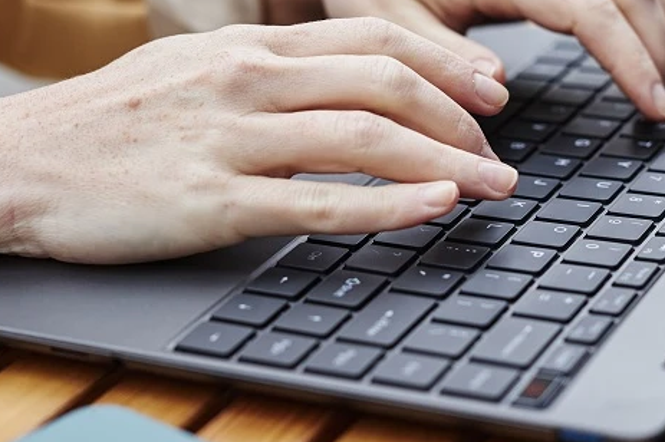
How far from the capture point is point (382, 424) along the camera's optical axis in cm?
53

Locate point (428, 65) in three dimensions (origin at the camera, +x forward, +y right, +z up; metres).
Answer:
(0.68, 0.04, 0.07)

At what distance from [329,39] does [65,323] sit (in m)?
0.18

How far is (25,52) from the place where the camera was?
3.53 ft

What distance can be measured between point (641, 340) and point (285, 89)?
20 cm

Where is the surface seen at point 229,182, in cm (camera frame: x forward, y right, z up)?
(62, -4, 2)

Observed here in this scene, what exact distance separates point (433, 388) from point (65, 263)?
191 millimetres

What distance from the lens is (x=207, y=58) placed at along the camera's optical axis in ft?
2.19

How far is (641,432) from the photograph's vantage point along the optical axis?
0.48 m

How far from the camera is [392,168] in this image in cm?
62

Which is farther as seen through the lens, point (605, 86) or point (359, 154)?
point (605, 86)

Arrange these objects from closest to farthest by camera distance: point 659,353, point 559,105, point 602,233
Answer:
point 659,353
point 602,233
point 559,105

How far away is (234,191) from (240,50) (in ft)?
0.27

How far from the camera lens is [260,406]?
0.55 meters

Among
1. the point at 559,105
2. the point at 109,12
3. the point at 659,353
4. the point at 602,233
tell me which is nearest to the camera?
the point at 659,353

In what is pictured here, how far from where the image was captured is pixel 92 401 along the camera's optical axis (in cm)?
56

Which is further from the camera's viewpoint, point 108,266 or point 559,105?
point 559,105

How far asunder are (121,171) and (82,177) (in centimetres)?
2

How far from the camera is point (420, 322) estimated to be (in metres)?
0.55

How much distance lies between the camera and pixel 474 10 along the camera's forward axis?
2.73ft

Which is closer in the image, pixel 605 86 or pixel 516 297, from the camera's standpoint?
pixel 516 297

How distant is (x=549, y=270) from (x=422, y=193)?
0.06 metres

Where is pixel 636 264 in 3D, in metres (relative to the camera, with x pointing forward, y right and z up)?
(0.58, 0.12, -0.02)
